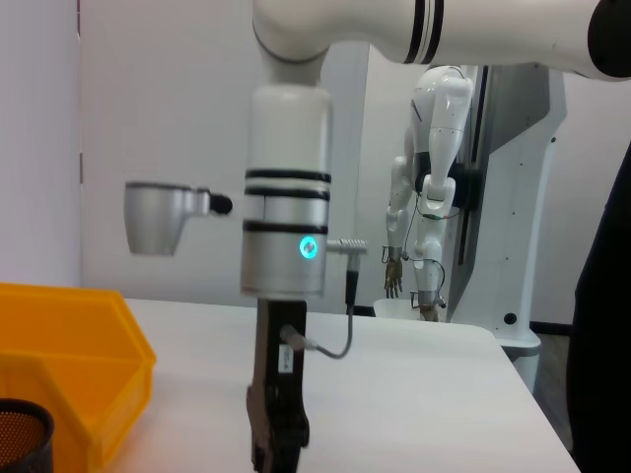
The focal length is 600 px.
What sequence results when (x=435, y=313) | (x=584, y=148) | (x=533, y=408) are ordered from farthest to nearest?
1. (x=584, y=148)
2. (x=435, y=313)
3. (x=533, y=408)

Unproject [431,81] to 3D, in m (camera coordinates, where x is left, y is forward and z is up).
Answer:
(-0.417, 2.051, 0.537)

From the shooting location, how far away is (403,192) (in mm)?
2461

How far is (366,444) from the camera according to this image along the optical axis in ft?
1.730

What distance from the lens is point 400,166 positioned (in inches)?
96.08

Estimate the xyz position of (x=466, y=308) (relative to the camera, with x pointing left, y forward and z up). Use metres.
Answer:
(-0.579, 2.205, -0.257)

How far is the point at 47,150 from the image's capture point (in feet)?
2.565

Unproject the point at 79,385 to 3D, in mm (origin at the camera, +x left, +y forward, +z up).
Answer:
(201, 531, -129)

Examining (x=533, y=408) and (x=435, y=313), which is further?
(x=435, y=313)

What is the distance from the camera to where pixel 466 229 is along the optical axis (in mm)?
2139

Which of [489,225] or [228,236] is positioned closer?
[228,236]

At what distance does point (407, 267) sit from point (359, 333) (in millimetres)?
1862

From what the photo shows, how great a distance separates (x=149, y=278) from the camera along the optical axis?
0.920m

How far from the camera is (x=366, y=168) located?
280.0 centimetres

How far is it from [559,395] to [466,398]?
2.021m

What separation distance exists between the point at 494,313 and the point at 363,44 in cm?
158.4

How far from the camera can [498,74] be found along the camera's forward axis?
2.021m

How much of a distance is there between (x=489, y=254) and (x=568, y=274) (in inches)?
40.85

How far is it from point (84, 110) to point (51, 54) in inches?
4.16

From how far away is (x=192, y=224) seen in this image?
2.956 ft

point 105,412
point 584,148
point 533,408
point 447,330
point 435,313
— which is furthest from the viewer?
point 584,148

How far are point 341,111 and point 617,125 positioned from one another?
242.4 centimetres

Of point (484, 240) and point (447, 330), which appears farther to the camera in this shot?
point (484, 240)
